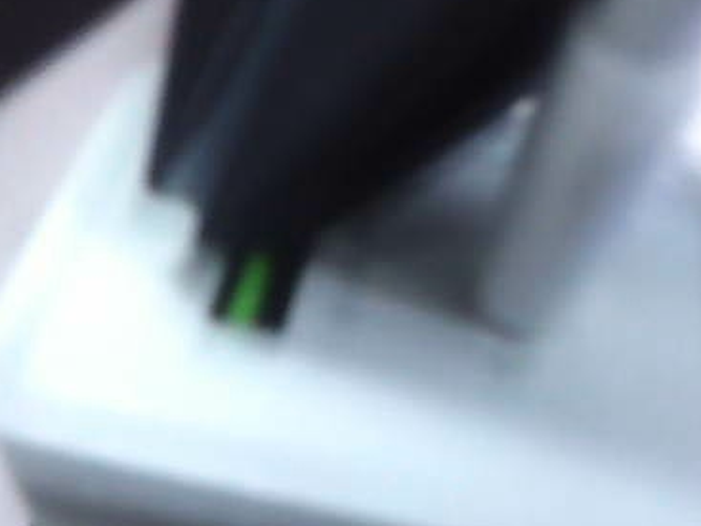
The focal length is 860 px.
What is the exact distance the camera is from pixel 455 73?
1.90 inches

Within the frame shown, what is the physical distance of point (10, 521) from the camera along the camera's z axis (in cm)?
13.9

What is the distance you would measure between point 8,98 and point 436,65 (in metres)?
0.181

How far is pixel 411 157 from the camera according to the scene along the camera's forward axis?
5.5 centimetres

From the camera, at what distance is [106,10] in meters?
0.220

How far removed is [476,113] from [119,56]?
181 millimetres

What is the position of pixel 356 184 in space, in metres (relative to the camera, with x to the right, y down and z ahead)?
(0.000, -0.005, 0.055)

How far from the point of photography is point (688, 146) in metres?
0.207

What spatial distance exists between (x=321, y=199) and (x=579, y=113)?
1.7cm

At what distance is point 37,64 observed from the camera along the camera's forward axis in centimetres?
20.7

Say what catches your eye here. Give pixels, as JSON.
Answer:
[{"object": "charger", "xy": [379, 437]}]

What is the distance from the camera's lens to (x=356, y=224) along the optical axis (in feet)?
0.198

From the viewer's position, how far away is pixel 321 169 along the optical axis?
5.3cm

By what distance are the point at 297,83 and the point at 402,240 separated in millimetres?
15

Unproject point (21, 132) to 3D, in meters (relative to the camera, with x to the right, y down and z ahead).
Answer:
(-0.075, -0.030, 0.196)
